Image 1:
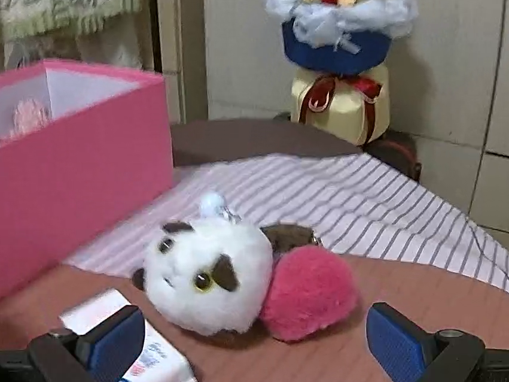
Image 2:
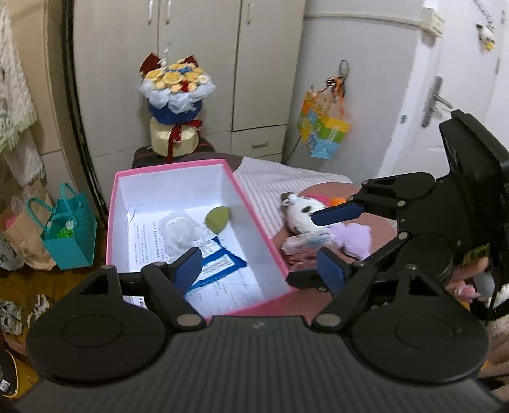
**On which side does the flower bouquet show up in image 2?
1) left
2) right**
1

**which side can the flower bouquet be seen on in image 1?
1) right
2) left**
1

